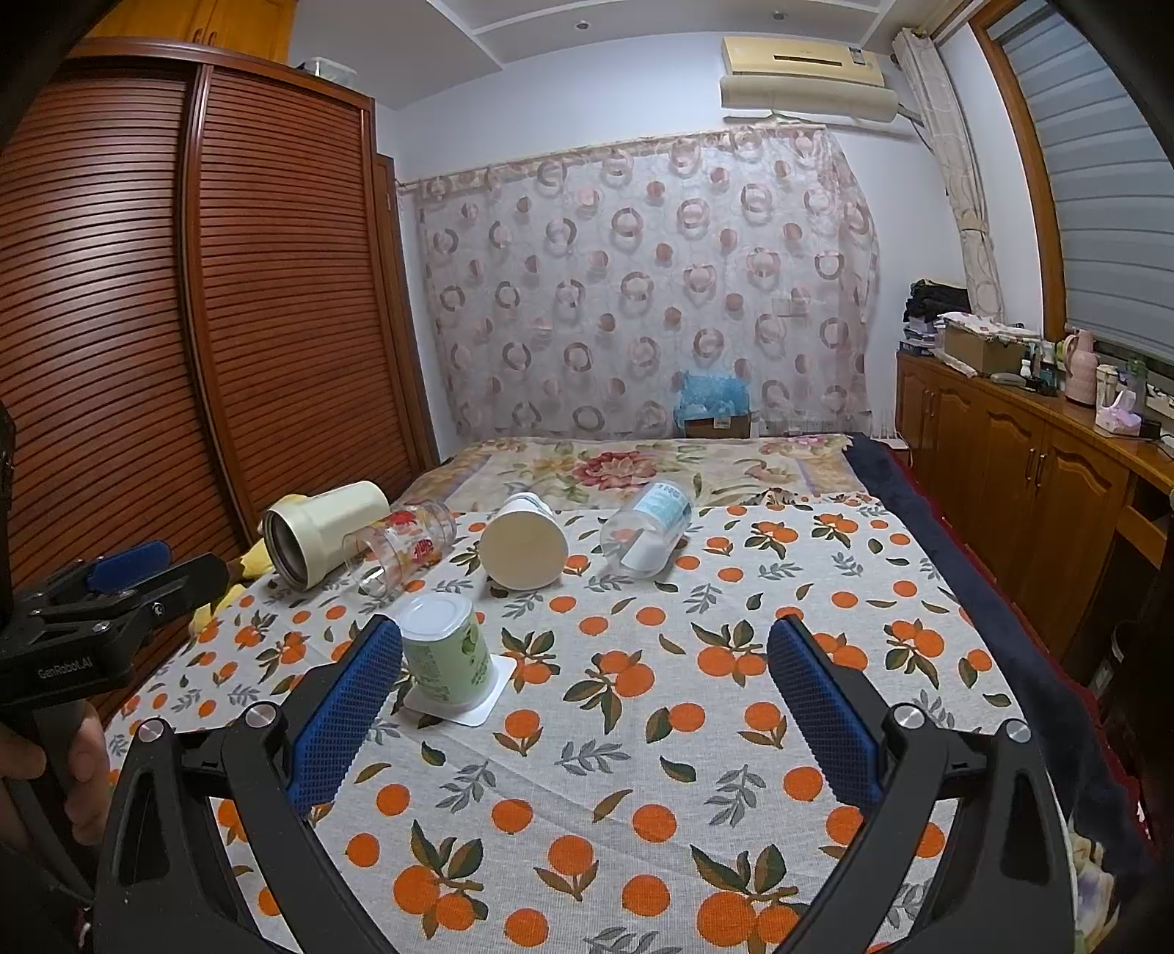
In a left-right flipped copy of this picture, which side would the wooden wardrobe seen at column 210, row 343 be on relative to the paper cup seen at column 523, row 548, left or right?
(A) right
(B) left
A

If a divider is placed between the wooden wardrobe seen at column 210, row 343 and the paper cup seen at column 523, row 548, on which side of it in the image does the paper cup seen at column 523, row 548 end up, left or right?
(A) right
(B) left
A

